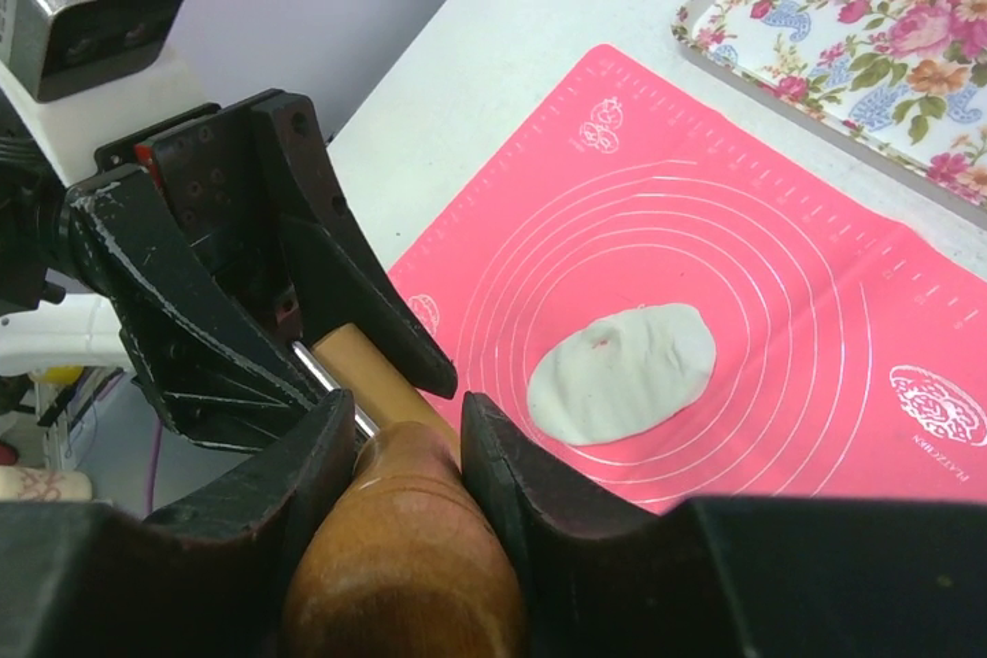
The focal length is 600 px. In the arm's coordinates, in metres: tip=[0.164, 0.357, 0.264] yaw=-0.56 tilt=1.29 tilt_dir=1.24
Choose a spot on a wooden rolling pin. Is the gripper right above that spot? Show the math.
Wooden rolling pin: pixel (405, 590)
Where the gripper would land: (692, 476)
Error right in the picture ~ 0.046 m, after correcting for the viewing angle (in raw pixels, the point is left of the landing spot)
Error up in the picture ~ -0.039 m
Picture right, in the arm's axes = (cos(yaw), sin(yaw)) = (cos(-0.56), sin(-0.56)) = (0.847, -0.531)
Picture up, in the arm's axes = (-sin(yaw), cos(yaw)) = (0.531, 0.847)
Move = error right * picture right + error up * picture up = 0.046 * (0.847, -0.531) + (-0.039) * (0.531, 0.847) = (0.018, -0.057) m
Goal = tip + move = (0.164, 0.357) + (0.018, -0.057) = (0.182, 0.300) m
Length of the move = sqrt(0.018**2 + (-0.057)**2) = 0.060 m
Lined up (within 0.02 m)? 0.060 >= 0.02, so no
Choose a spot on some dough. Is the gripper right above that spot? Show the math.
Dough: pixel (623, 373)
Where the gripper would land: (692, 476)
Error right in the picture ~ -0.032 m
Error up in the picture ~ 0.066 m
Picture right, in the arm's axes = (cos(yaw), sin(yaw)) = (cos(-0.56), sin(-0.56)) = (0.847, -0.531)
Picture up, in the arm's axes = (-sin(yaw), cos(yaw)) = (0.531, 0.847)
Move = error right * picture right + error up * picture up = -0.032 * (0.847, -0.531) + 0.066 * (0.531, 0.847) = (0.008, 0.073) m
Goal = tip + move = (0.164, 0.357) + (0.008, 0.073) = (0.172, 0.430) m
Length of the move = sqrt(0.008**2 + 0.073**2) = 0.073 m
Lined up (within 0.02 m)? 0.073 >= 0.02, so no
